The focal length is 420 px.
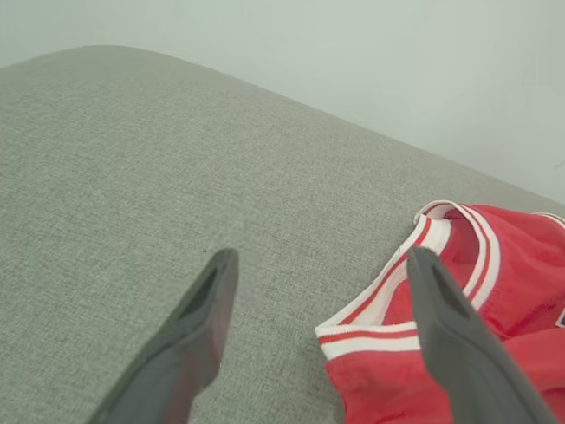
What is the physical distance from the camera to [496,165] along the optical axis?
0.608 metres

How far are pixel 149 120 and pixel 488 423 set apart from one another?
1.085 ft

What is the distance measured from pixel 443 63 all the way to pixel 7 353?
57.7 cm

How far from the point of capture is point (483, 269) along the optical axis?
24.0 cm

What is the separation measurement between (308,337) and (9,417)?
0.130 meters

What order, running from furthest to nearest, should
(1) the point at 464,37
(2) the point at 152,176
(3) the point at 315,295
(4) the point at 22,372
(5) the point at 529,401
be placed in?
1. (1) the point at 464,37
2. (2) the point at 152,176
3. (3) the point at 315,295
4. (4) the point at 22,372
5. (5) the point at 529,401

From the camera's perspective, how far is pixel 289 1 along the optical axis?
58.9 centimetres

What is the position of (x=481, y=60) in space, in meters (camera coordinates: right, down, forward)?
(0.267, -0.203, 0.553)

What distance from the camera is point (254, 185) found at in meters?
0.299

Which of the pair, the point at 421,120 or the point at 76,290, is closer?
the point at 76,290

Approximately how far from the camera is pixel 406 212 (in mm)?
315

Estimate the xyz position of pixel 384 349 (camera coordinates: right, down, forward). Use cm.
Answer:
(4.3, 5.8, 16.9)

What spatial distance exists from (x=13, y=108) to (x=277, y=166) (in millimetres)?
198

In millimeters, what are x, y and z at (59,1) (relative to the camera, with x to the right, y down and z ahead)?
(-338, -320, 682)

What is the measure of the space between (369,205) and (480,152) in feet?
1.252

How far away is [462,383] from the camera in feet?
0.231

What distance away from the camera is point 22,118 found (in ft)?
1.036

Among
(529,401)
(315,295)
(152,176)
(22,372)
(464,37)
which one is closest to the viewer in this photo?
(529,401)

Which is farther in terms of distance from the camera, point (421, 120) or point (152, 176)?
point (421, 120)

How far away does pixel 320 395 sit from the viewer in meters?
0.187

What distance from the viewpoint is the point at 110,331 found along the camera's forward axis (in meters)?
0.194

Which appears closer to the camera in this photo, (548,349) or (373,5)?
(548,349)

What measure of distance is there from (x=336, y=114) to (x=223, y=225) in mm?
431
